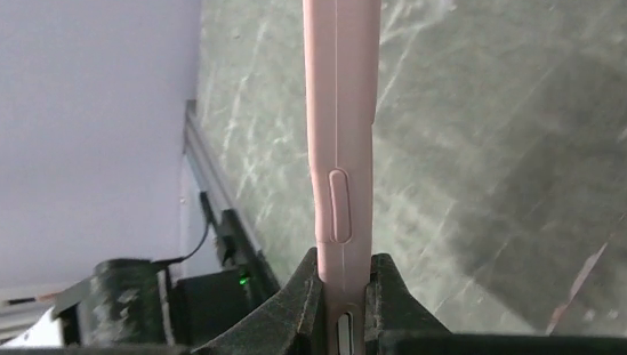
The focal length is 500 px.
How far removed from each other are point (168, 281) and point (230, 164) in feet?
0.462

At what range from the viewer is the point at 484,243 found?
7.65 inches

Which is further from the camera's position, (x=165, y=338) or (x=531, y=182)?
(x=165, y=338)

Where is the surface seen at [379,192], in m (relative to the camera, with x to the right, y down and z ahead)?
(0.036, 0.008, 0.264)

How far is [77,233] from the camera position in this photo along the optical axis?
0.698 meters

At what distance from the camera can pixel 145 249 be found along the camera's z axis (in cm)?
75.7

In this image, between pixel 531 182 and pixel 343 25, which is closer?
pixel 343 25

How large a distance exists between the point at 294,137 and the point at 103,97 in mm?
338

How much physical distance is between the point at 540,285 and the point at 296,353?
0.415 feet

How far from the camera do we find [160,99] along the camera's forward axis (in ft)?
2.080

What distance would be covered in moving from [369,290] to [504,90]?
10.8cm

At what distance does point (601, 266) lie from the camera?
14.7 cm

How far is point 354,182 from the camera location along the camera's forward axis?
0.100 meters

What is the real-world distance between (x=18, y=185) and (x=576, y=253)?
63.9 centimetres

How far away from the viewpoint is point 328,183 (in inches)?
3.94

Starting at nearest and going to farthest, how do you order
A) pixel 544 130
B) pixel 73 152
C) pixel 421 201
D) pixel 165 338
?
pixel 544 130 < pixel 421 201 < pixel 165 338 < pixel 73 152

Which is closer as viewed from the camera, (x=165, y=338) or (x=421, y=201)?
(x=421, y=201)

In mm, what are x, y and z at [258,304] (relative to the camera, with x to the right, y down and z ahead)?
(-45, 107, 421)

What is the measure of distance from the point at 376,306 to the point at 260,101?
338 mm

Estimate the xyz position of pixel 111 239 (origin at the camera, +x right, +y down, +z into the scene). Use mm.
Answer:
(-278, 87, 725)

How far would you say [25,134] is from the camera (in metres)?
0.596

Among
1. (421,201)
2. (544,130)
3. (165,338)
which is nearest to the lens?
(544,130)

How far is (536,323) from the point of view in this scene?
0.173m
